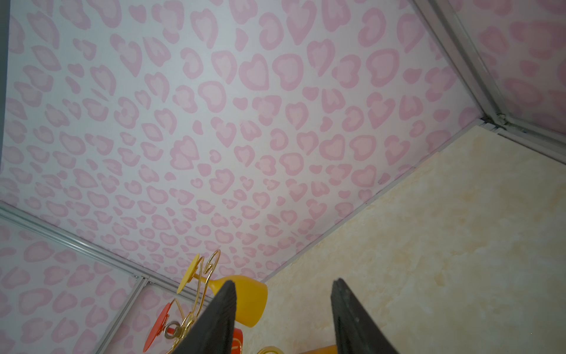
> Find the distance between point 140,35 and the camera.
Close to 44.2 cm.
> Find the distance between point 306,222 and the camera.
Close to 68.1 cm.
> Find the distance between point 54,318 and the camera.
Close to 64.4 cm.
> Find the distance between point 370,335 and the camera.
Close to 6.2 cm.
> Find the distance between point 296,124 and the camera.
Close to 51.5 cm.
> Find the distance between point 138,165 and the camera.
Close to 61.6 cm.
